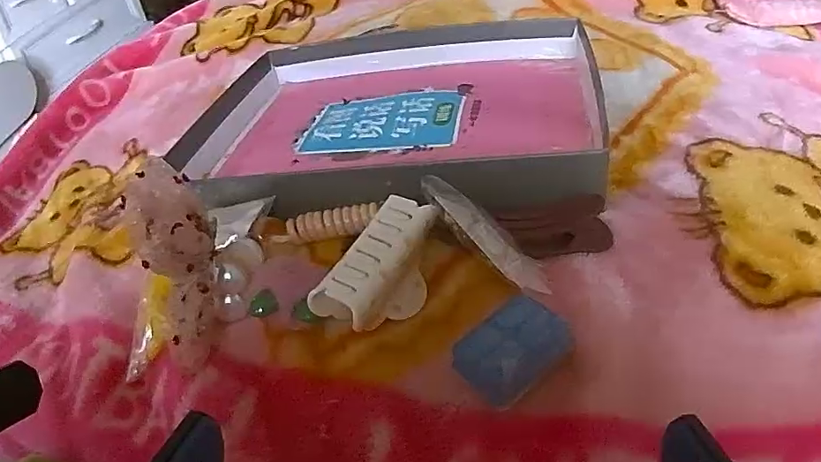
Seen from the camera, does the blue card have to move closer or farther to get over to the small blue box at pixel [523, 341]?

closer

To place the blue card at the small blue box at pixel [523, 341], would a person move it down or up in the picture?

down

Is the small blue box at pixel [523, 341] narrow enough for a 0.7 inches grip? (Y/N)

N

From the blue card at pixel [400, 121], in which camera directions and by how much does the grey box at pixel [508, 181] lie? Left/right, up/down, forward/back please. Use inches. Positive means right and up and forward.

(+2.7, -2.5, -4.3)

